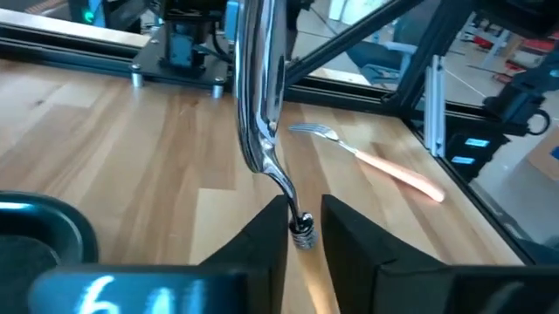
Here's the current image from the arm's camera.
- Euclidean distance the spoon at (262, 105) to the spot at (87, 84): 36.7cm.
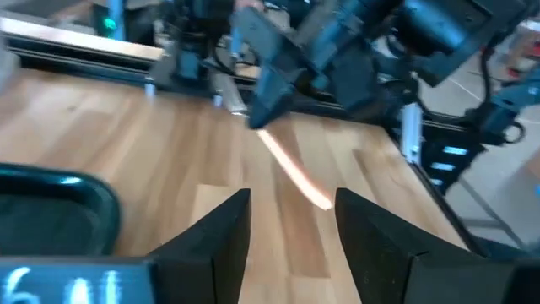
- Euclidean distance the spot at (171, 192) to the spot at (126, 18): 149.2cm.
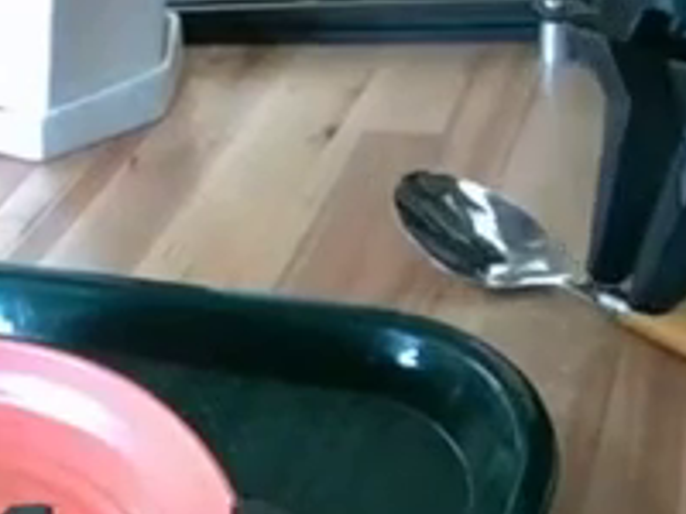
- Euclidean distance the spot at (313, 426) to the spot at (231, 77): 27.1cm.
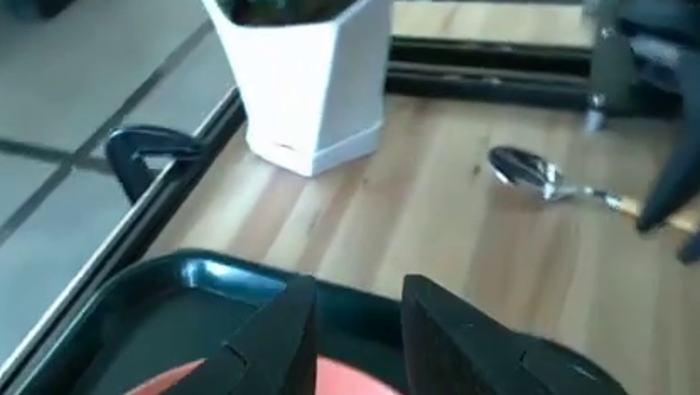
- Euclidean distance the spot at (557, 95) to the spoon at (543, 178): 9.6cm.
